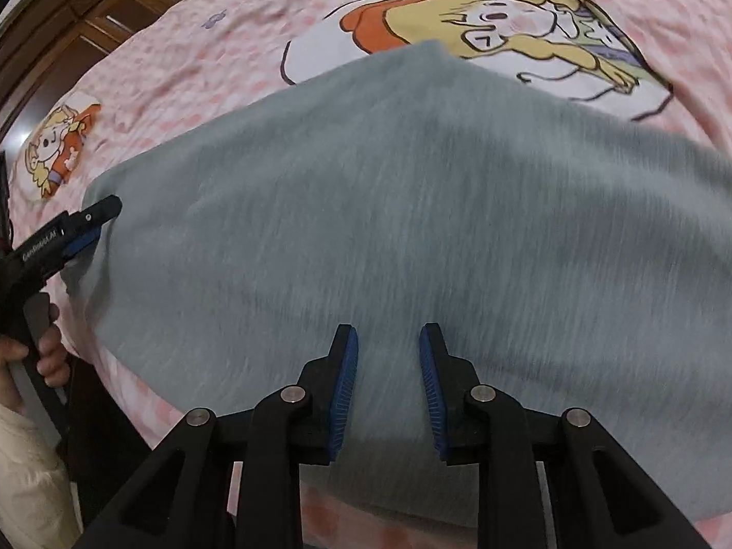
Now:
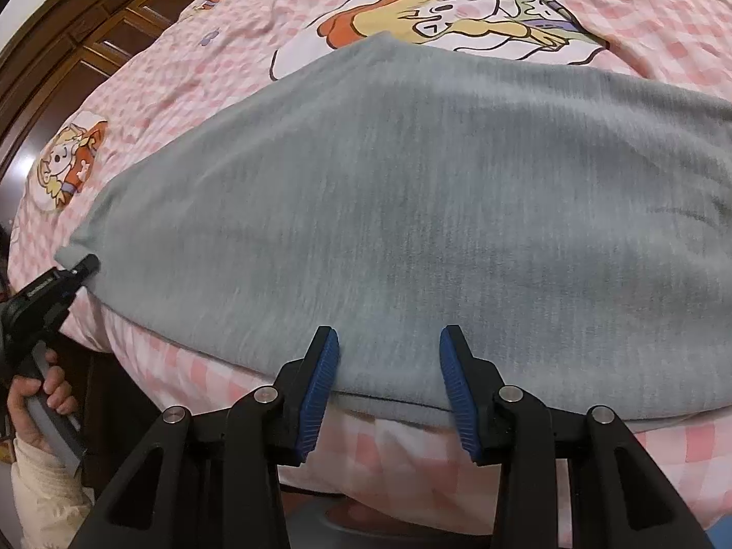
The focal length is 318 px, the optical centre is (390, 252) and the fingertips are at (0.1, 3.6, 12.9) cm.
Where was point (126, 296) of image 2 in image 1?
[109, 324]
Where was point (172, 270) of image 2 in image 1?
[162, 313]
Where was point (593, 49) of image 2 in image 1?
[663, 97]
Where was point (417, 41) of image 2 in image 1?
[467, 55]
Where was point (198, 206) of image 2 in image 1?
[192, 242]
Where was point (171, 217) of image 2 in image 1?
[159, 249]
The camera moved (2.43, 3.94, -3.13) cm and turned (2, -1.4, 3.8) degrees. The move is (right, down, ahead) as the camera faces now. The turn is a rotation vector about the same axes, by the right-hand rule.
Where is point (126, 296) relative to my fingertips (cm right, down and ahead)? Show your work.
Match in image 1: (109, 324)
Lens distortion: too large to triangulate
Estimated depth ~ 21.0 cm
Right of the camera ~ -23.8 cm
Down from the camera ~ 3.9 cm
Offset = (right, down, depth) - fingertips = (-23.8, 3.9, 21.0) - (0.1, 3.6, 12.9) = (-23.9, 0.3, 8.1) cm
Is that point where the fingertips would close? no
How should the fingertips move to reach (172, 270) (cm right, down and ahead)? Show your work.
Match in image 1: (162, 313)
Lens distortion: too large to triangulate
Estimated depth ~ 18.8 cm
Right of the camera ~ -15.6 cm
Down from the camera ~ 1.3 cm
Offset = (right, down, depth) - fingertips = (-15.6, 1.3, 18.8) - (0.1, 3.6, 12.9) = (-15.7, -2.3, 5.9) cm
Is that point where the fingertips would close? no
